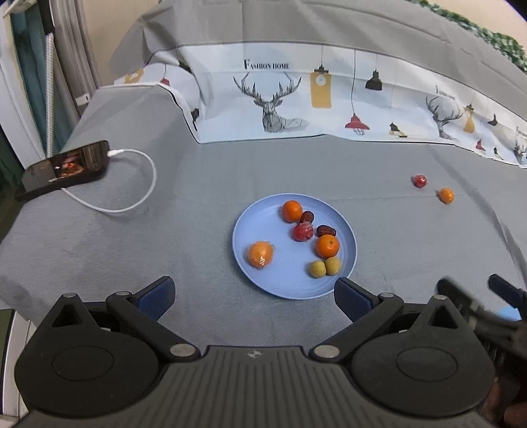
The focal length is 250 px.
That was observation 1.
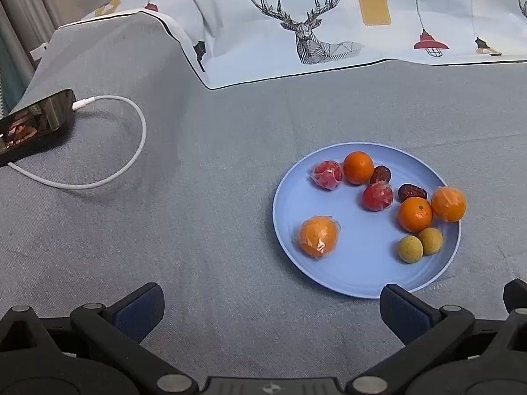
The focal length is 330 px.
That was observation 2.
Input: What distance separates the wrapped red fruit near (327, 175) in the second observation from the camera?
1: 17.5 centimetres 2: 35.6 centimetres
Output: 2
